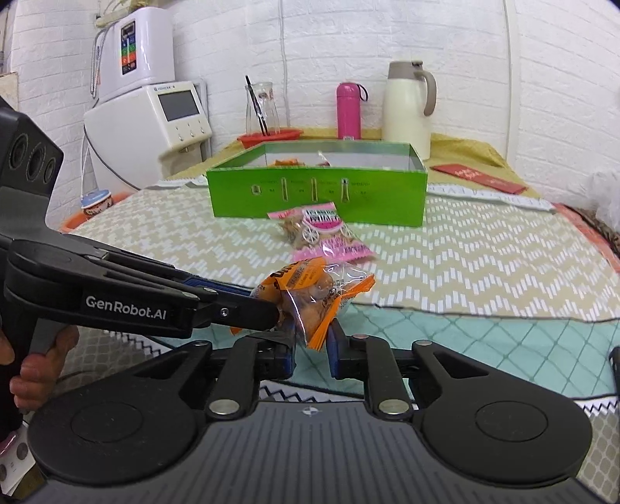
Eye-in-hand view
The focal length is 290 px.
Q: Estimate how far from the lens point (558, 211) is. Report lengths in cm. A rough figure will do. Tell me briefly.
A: Looks like 36cm.
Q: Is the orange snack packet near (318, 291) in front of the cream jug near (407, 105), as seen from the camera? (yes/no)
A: yes
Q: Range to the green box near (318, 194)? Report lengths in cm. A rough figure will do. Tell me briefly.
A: The green box near (318, 194) sits about 33cm away.
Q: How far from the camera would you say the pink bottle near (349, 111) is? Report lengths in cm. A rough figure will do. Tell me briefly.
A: That's 69cm.
